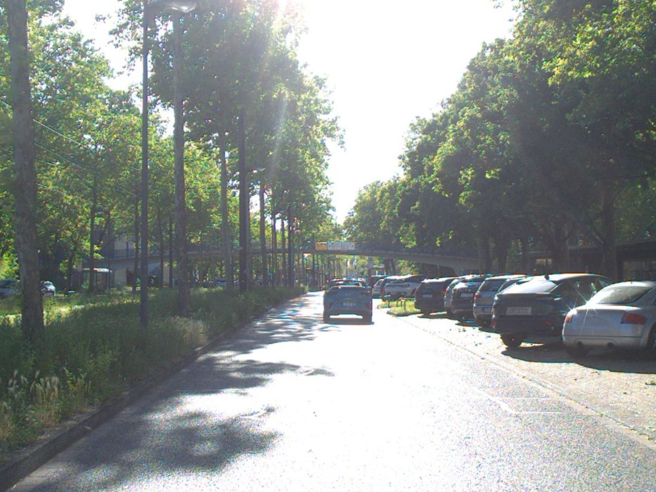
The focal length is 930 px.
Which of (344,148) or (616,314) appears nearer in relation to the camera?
(616,314)

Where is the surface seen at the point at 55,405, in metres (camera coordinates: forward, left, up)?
(8.65, 2.53, -1.42)

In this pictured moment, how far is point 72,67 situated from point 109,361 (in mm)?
37046

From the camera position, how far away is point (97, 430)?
30.2 ft

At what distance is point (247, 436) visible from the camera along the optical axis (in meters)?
9.17

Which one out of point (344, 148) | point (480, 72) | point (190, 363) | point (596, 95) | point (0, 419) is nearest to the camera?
point (0, 419)

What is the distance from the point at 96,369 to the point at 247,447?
2682 mm

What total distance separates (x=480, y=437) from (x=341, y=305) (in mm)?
23622

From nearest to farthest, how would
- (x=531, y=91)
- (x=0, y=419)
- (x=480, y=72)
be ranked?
1. (x=0, y=419)
2. (x=531, y=91)
3. (x=480, y=72)

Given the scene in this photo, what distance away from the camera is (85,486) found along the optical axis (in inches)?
270

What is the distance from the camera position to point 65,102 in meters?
45.1

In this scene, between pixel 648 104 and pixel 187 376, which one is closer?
pixel 187 376

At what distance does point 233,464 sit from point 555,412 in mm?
4810

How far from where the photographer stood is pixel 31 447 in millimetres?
7624

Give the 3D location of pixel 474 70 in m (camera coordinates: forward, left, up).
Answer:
(40.76, -6.38, 7.29)

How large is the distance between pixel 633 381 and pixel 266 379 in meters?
5.49

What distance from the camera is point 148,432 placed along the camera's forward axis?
9.35m

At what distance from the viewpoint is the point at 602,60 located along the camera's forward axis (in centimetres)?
2371

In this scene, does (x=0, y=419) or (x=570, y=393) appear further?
(x=570, y=393)

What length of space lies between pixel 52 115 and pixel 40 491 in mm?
42882

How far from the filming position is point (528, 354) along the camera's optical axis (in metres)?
18.8

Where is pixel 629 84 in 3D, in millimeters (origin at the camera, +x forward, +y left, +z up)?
(27024, -8723, 4453)

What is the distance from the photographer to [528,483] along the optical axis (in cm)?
701
